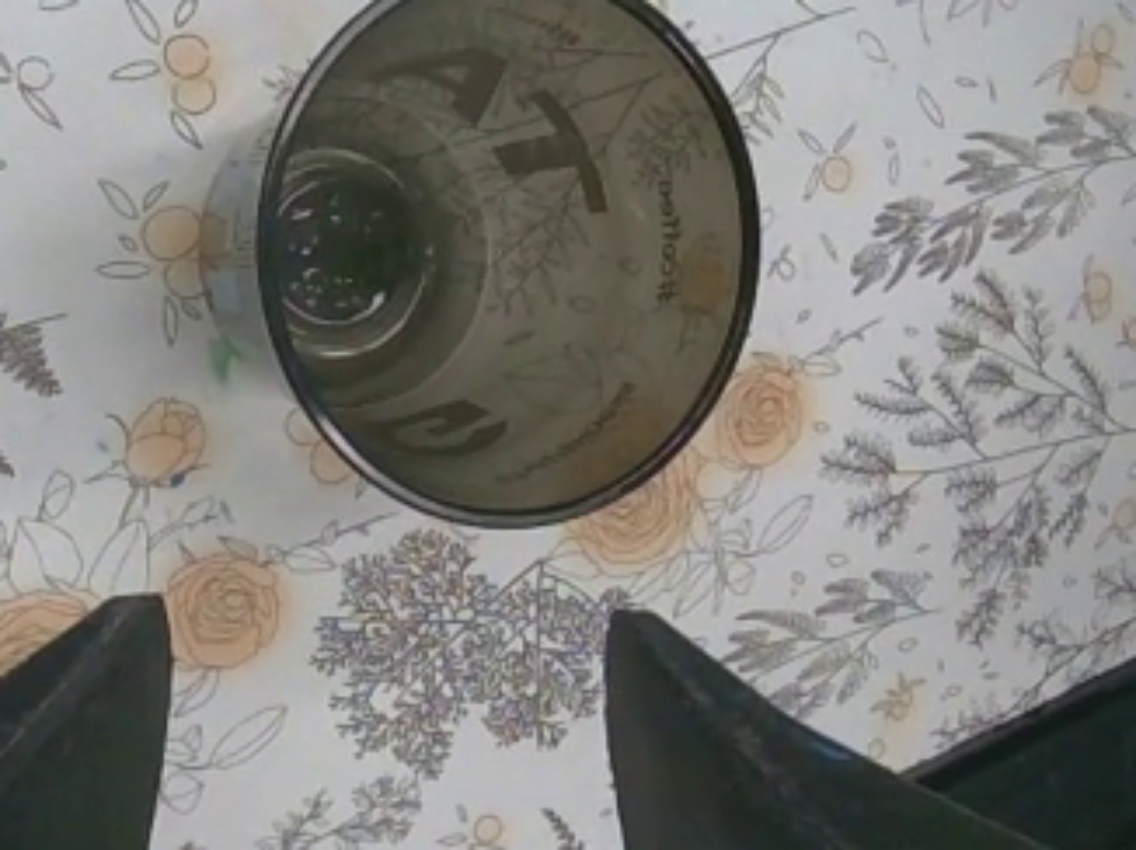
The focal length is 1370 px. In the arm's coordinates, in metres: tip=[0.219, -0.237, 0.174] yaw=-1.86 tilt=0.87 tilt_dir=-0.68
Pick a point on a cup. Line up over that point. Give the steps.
Cup: at (486, 242)
Going straight down, the gripper lands at: (92, 495)
Gap right in the image ≈ 0.080 m
Gap up in the image ≈ 0.054 m
Image right, in the arm's axes = (cos(yaw), sin(yaw)) = (cos(-1.86), sin(-1.86)) = (-0.285, -0.958)
Image up, in the arm's axes = (-sin(yaw), cos(yaw)) = (0.958, -0.285)
Move = gap right × image right + gap up × image up = 0.080 × (-0.285, -0.958) + 0.054 × (0.958, -0.285) = (0.029, -0.092) m
Target = tip + move = (0.219, -0.237) + (0.029, -0.092) = (0.248, -0.329) m
Length of the move = √(0.029² + (-0.092)²) = 0.096 m
Already lined up (within 0.02 m)? 0.096 ≥ 0.02, so no
